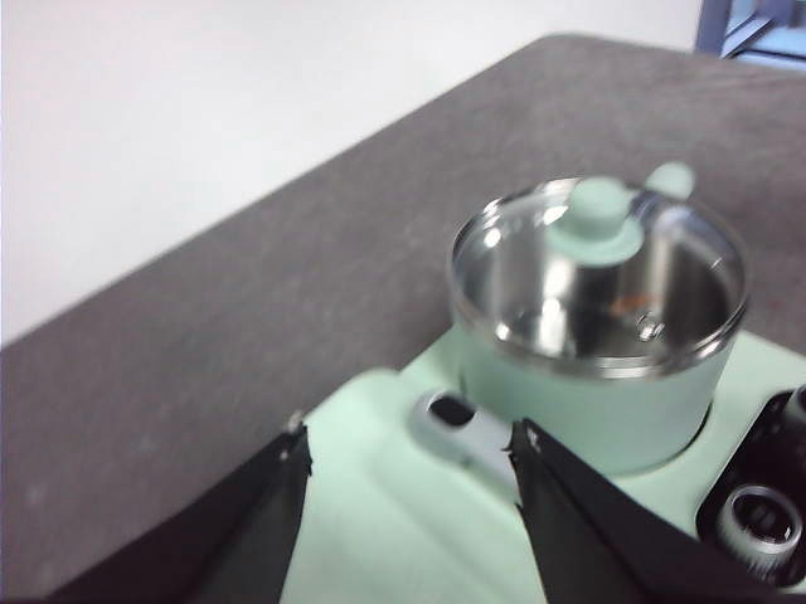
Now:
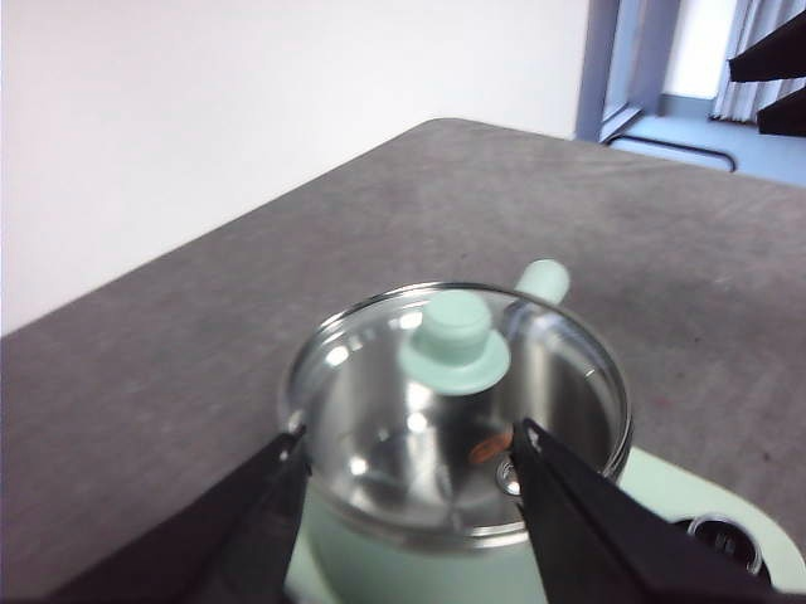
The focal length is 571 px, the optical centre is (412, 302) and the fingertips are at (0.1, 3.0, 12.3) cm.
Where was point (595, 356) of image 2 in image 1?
[717, 245]
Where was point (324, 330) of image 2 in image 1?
[483, 214]
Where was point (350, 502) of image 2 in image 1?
[507, 340]
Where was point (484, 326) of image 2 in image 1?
[622, 209]
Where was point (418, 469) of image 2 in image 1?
[552, 341]
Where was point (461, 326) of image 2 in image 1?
[604, 206]
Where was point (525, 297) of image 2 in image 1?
[654, 192]
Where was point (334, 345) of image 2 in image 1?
[490, 227]
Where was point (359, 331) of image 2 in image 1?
[509, 218]
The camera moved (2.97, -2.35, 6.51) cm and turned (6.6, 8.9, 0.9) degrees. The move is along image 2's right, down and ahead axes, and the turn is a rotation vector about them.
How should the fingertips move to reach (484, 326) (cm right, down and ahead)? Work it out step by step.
In image 1: (622, 209)
Lens distortion: small
Without the rotation = (622, 209) rotated by (-6.6, -8.9, -0.9) degrees = (523, 276)
Parallax in y = 276 - 326 = -50 px
Pixels from centre = 276 - 302 = -26 px
Depth = (focal length · move down - pixels from centre · move ahead) / parallax = (571 · (-2.35) - (-26) · 6.51) / (-50) = (-1341.85 - (-169.26)) / (-50) = -1172.59 / (-50) = 23.5 cm
Right of the camera = (x - centre x) · depth / focal length = (484 - 412) · 23.5 / 571 = 3.0 cm
Down from the camera = (y - centre y) · depth / focal length = (326 - 302) · 23.5 / 571 = 1.0 cm
From the fingertips = (right, down, depth) - fingertips = (3.0, 1.0, 23.5) - (0.1, 3.0, 12.3) = (2.9, -2.0, 11.2) cm
If I closed now, would that point be between the fingertips? no
